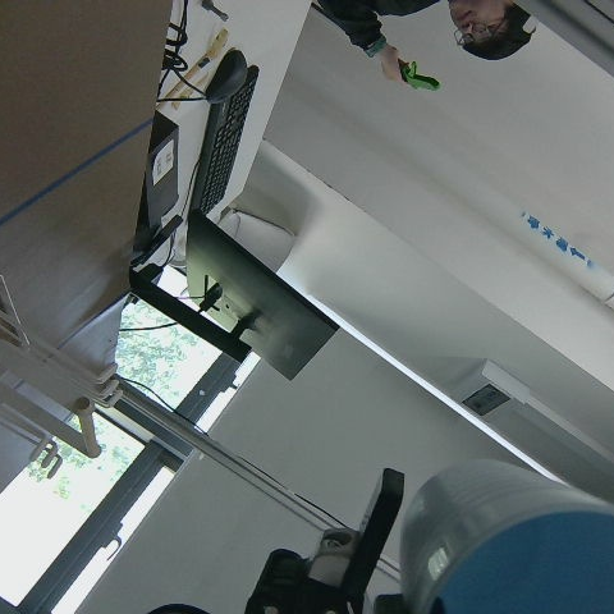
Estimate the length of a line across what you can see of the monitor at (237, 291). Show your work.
Actual span ≈ 30.9 cm
Edges: (187, 250), (313, 353)
Span in pixels = √((313 − 187)² + (353 − 250)²) = 163 px
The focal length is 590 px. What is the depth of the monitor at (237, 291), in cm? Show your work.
Distance from the camera = focal length × actual span ÷ span in pixels = 590 × 30.9 ÷ 163 = 111.8 cm
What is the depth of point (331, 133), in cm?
248.9
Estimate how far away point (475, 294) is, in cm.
242.7
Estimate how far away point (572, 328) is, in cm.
251.1
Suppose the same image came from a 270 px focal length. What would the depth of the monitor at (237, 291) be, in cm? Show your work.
Distance from the camera = focal length × actual span ÷ span in pixels = 270 × 30.9 ÷ 163 = 51.2 cm
